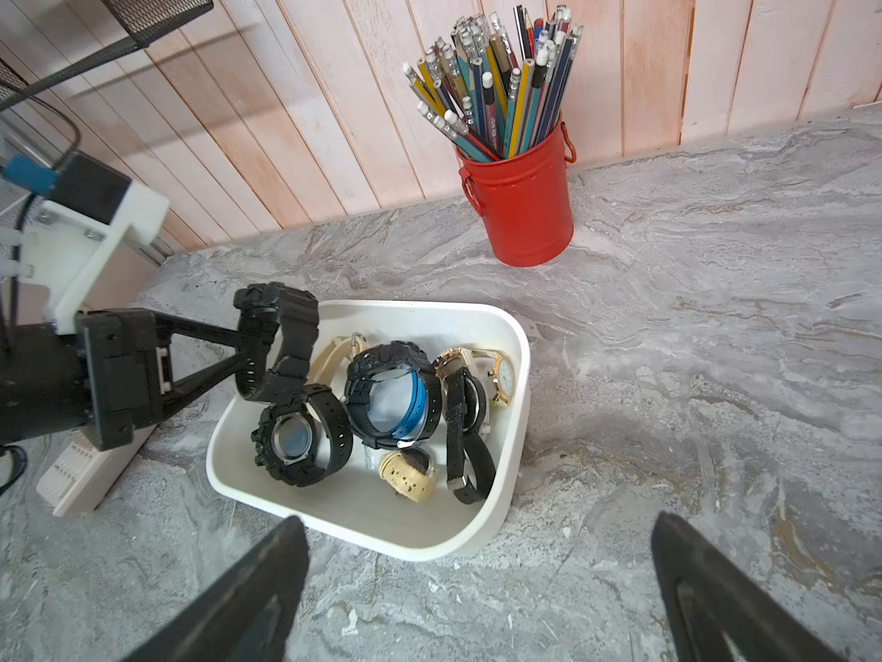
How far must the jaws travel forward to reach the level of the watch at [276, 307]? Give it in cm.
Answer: approximately 18.0cm
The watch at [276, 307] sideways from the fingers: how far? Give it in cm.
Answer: 15.1cm to the left
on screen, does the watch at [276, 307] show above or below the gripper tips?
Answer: above
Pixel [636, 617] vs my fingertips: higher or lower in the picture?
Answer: lower
